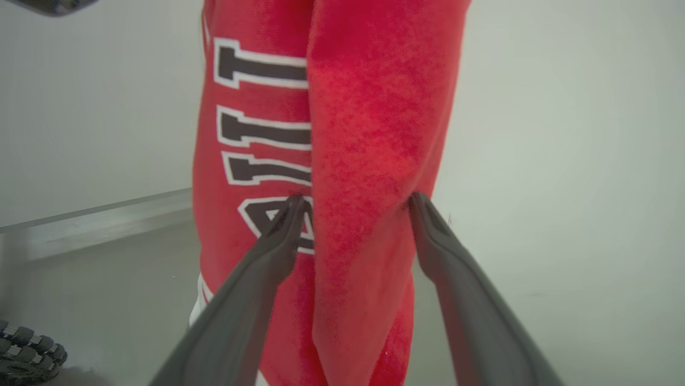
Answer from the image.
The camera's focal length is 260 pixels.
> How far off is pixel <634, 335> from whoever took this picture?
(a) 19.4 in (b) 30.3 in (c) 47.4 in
a
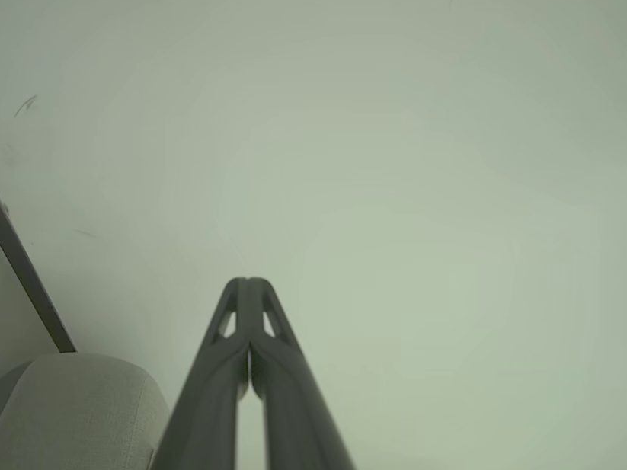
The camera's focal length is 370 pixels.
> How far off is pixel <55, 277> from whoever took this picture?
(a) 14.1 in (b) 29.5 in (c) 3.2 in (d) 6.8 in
b
